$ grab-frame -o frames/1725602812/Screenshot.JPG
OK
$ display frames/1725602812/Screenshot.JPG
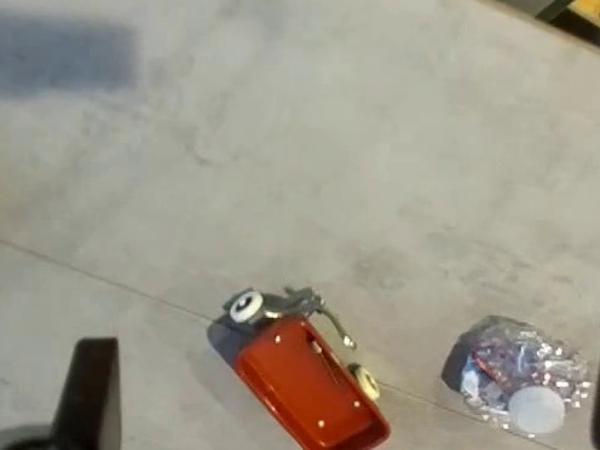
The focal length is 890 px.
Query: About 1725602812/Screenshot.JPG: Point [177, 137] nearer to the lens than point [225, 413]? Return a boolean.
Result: True
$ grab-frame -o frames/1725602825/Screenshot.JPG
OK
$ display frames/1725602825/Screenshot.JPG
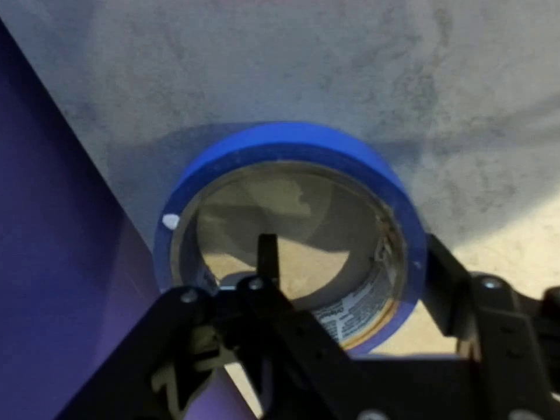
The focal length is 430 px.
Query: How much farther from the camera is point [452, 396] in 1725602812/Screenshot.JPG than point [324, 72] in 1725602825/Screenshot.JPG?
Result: 16.4 inches
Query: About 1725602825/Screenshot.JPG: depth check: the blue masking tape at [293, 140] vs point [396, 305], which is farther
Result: Point [396, 305]
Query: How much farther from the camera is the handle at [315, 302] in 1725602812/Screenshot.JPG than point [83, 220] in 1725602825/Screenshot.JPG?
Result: 13.5 inches
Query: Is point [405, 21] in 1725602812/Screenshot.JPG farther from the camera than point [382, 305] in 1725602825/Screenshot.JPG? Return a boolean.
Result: True
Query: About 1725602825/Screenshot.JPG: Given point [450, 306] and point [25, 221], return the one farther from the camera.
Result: Point [25, 221]
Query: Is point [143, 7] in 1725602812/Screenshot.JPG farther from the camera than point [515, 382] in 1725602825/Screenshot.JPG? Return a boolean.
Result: True
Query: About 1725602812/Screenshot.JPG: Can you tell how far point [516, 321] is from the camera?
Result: 21.0 inches
